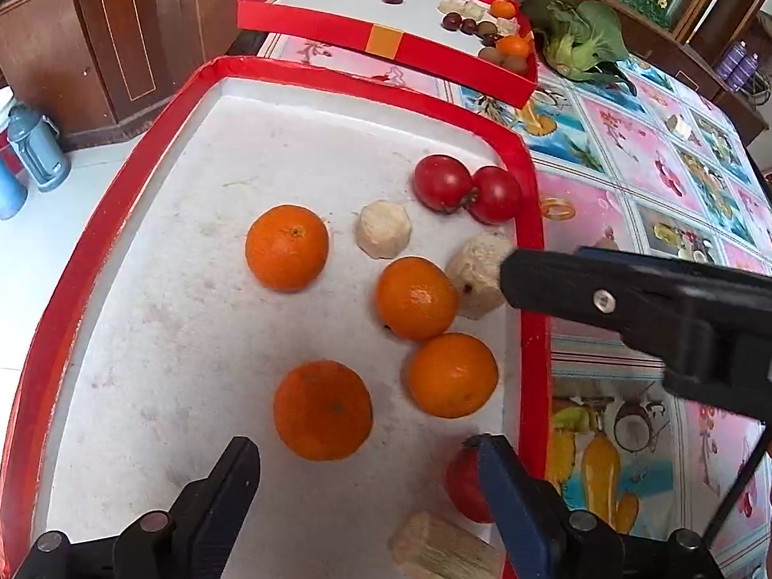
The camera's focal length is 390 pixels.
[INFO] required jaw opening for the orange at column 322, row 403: 1.3in
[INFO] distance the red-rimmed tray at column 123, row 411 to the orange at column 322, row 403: 3.4in
